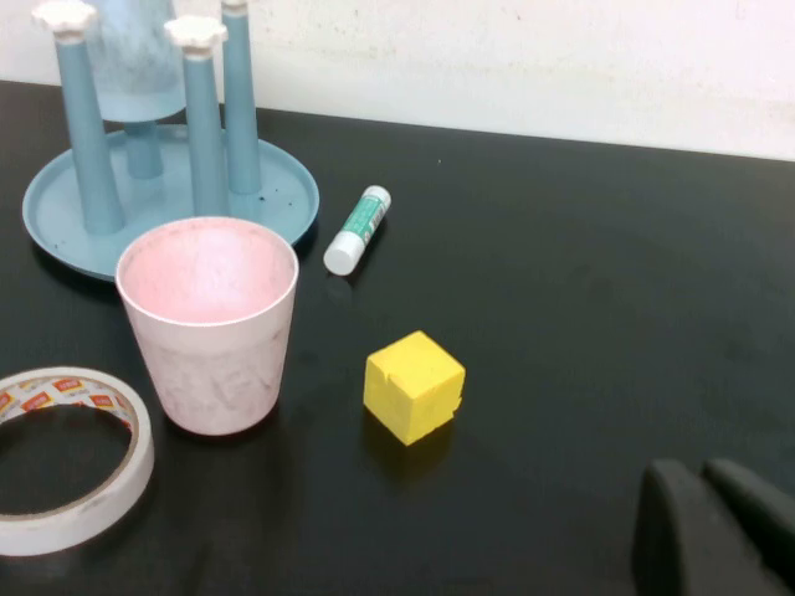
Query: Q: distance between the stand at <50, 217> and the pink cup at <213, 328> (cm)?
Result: Around 21 cm.
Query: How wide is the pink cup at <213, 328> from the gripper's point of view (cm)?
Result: 7 cm, roughly.
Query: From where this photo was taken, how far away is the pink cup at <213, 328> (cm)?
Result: Maybe 30 cm.
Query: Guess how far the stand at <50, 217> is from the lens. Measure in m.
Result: About 0.45 m from the camera.
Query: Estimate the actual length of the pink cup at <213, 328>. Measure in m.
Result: Best guess, 0.10 m.
